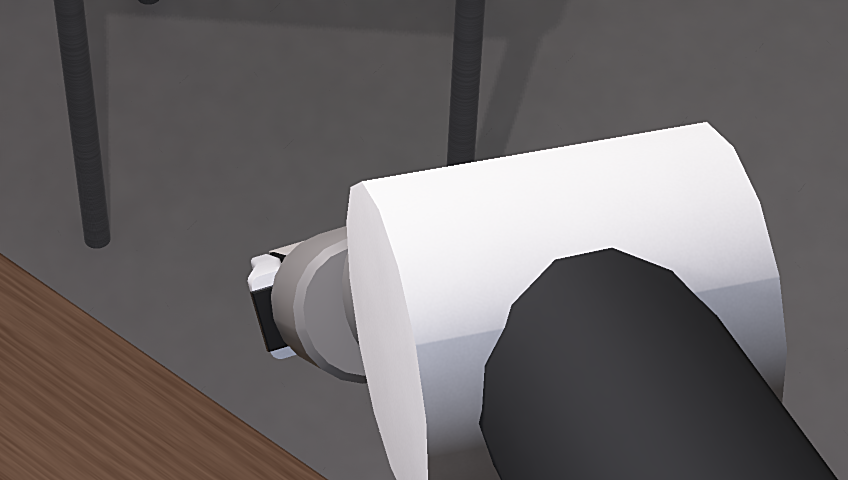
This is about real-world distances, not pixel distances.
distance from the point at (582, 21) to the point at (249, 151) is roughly 0.44 metres
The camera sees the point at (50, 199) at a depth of 2.41 metres.
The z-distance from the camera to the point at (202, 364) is 2.27 metres.
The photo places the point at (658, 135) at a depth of 0.55 metres.
